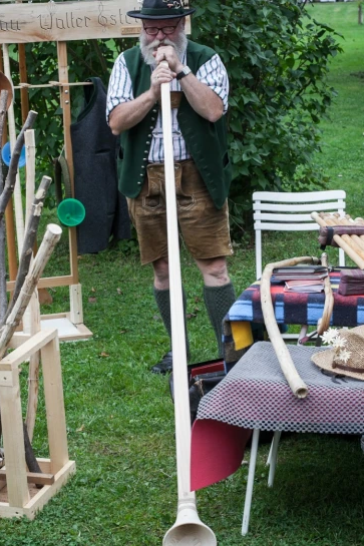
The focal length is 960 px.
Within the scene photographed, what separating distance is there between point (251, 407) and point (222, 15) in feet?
14.2

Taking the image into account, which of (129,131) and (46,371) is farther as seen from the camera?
(129,131)

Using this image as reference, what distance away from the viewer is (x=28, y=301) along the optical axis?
11.2 ft

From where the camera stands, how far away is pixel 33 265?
3.33 meters

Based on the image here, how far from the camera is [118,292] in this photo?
22.5 ft

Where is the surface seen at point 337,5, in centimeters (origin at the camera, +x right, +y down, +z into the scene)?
(657, -1132, 4086)

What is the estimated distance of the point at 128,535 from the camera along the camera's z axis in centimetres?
352

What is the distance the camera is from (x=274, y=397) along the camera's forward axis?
3.18 meters

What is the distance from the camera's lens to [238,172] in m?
7.22

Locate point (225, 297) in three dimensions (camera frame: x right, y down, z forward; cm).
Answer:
(21, 12, 480)

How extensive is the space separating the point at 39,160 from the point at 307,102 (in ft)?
7.30

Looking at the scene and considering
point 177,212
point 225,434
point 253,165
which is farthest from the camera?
point 253,165

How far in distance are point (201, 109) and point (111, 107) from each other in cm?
46

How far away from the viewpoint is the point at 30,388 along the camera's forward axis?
404 cm

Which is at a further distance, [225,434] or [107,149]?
[107,149]

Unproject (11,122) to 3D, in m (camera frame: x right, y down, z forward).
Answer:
(-0.96, -0.85, 5.43)

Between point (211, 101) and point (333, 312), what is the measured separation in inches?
52.9

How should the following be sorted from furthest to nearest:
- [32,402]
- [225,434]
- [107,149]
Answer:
1. [107,149]
2. [32,402]
3. [225,434]

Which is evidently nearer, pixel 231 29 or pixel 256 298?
pixel 256 298

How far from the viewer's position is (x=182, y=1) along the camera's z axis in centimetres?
455

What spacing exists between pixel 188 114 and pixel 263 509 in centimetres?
188

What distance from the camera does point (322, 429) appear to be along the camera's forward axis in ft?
10.3

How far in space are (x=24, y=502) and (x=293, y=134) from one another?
468 centimetres
